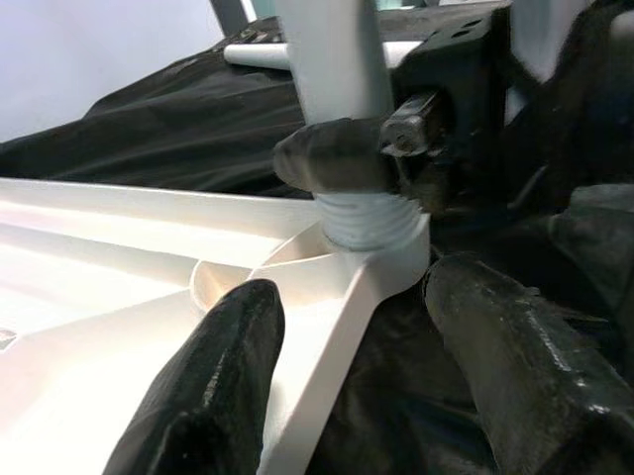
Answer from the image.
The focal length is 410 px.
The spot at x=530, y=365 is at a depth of 2.4 inches.
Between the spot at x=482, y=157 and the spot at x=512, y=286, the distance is 1.9 inches.
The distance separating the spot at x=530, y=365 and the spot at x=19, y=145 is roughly 20.7 inches.
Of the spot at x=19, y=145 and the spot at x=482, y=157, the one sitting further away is the spot at x=19, y=145.
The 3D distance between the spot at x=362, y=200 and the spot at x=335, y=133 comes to 1.3 inches.
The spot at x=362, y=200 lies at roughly 5.7 inches from the camera.
